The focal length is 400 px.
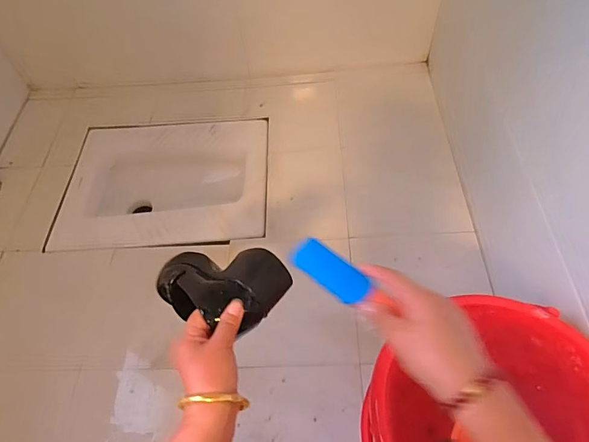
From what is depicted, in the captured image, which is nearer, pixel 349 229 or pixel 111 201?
pixel 349 229

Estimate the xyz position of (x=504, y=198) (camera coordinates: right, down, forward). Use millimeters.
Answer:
(427, -45, 803)

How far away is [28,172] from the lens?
1.192 metres

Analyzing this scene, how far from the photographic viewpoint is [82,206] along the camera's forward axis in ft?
3.682

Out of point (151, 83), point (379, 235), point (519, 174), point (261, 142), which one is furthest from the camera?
point (151, 83)

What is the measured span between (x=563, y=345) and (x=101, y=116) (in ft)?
4.432

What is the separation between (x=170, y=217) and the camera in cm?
107.0

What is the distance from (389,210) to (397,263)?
150mm

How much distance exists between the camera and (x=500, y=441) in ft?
0.909

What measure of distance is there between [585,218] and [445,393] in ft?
1.425

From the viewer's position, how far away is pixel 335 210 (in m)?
1.046

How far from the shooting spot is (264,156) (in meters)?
1.171

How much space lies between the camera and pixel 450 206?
3.309 ft

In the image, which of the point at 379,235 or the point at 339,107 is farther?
the point at 339,107

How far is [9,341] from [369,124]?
1094 mm

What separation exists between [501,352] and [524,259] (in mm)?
255

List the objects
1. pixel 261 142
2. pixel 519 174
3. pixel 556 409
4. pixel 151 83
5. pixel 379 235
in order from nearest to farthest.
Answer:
pixel 556 409
pixel 519 174
pixel 379 235
pixel 261 142
pixel 151 83

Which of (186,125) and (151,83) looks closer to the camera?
(186,125)

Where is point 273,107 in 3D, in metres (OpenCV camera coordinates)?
(-0.067, -0.364, 1.274)

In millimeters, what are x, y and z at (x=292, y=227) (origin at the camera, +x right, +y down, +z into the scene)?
(-5, 18, 1030)

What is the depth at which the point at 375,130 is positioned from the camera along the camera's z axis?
3.913 ft

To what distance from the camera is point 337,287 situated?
0.401m

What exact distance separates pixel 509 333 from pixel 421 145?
697 millimetres
